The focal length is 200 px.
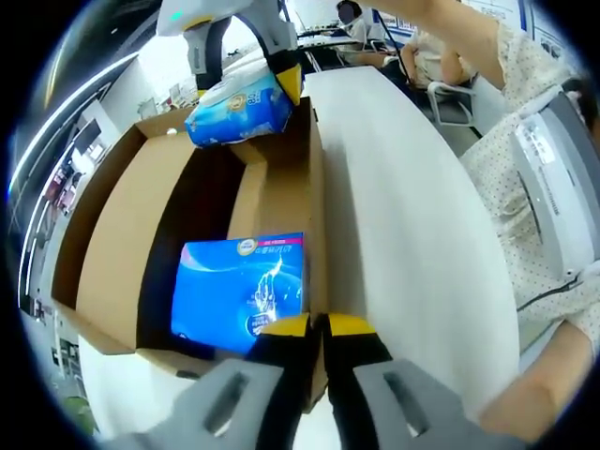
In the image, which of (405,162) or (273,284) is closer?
(273,284)

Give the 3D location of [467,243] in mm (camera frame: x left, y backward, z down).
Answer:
(-171, -171, 17)

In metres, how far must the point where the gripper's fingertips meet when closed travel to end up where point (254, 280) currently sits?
0.043

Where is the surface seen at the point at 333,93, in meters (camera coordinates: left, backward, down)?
(-0.047, -0.405, -0.335)

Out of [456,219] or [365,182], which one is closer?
[456,219]

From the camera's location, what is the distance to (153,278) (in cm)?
13.1

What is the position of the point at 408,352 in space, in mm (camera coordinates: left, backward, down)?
(-84, -136, 112)

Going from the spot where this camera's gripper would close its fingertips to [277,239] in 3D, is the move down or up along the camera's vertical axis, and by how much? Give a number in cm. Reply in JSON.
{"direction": "up", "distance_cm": 4.2}

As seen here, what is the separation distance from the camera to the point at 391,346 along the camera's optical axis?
0.471 ft

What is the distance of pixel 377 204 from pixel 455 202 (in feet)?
0.343

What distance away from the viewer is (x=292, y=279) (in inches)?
5.14

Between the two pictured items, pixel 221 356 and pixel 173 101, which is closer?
pixel 221 356

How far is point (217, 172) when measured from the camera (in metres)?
0.244

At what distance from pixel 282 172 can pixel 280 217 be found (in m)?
0.077

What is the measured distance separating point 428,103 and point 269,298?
39.04 inches

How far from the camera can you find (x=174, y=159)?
0.194m

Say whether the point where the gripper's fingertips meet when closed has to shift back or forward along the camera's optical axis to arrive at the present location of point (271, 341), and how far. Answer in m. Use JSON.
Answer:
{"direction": "back", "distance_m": 0.044}

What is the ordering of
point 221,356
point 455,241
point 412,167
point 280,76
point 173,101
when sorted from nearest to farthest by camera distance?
point 221,356, point 280,76, point 455,241, point 412,167, point 173,101

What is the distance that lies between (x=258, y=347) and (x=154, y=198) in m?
0.195

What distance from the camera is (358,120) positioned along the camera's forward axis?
0.317 metres

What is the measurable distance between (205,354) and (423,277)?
0.687ft

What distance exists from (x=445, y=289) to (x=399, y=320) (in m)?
0.057

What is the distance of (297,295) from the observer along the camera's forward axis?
0.125m

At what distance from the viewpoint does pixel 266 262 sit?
5.49 inches

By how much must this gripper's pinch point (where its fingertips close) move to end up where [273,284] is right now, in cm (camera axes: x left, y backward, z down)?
(2.6, -0.6, -1.2)

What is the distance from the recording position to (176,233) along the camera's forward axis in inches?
6.71

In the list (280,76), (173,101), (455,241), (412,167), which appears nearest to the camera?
(280,76)
